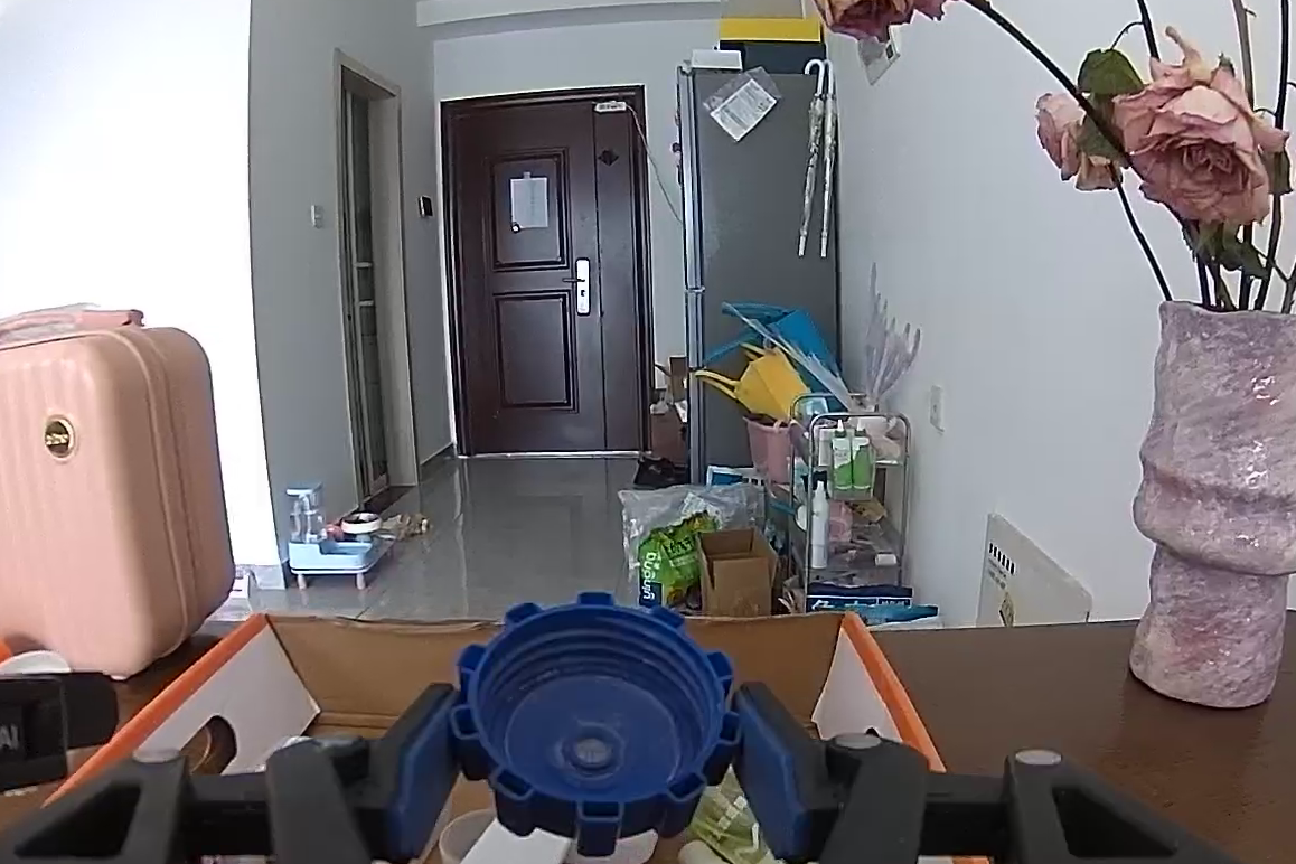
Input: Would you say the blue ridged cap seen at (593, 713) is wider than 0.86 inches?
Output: yes
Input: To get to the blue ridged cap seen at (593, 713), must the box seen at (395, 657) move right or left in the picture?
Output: right
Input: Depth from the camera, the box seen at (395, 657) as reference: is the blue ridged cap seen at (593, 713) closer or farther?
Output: closer
